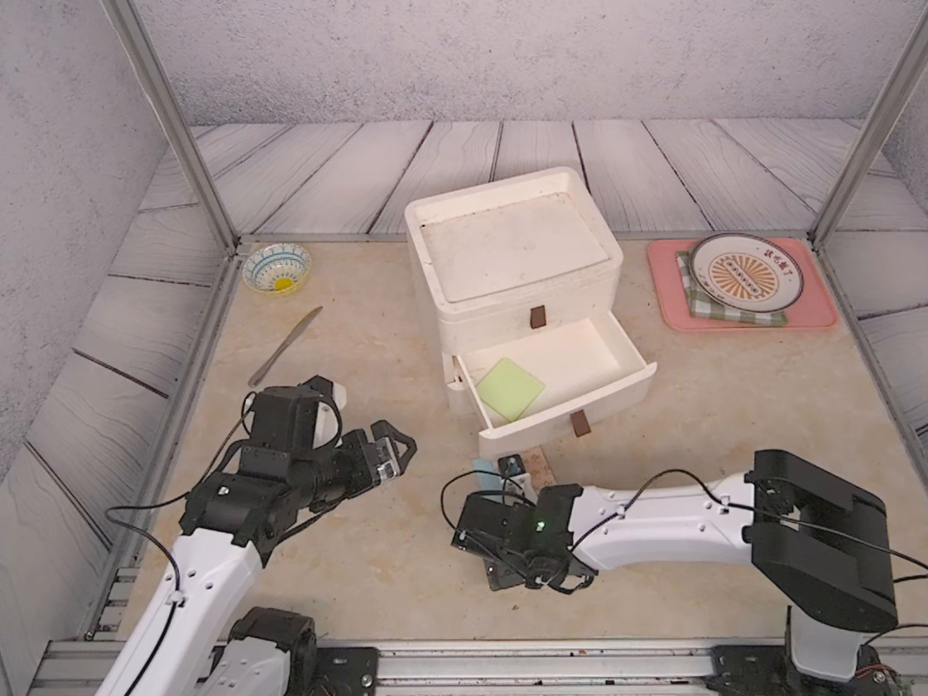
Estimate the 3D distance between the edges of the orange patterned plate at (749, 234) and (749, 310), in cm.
16.6
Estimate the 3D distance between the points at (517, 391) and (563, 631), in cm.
32.0
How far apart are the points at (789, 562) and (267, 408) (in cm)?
46.2
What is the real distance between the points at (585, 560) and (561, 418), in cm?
26.5
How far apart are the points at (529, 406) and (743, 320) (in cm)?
43.9
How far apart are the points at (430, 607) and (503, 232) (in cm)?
51.4
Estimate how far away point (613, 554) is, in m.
0.560
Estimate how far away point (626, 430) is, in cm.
97.2
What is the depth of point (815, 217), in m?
1.247
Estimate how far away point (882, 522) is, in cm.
48.6
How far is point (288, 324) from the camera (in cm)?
110.9
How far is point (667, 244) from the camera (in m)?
1.231
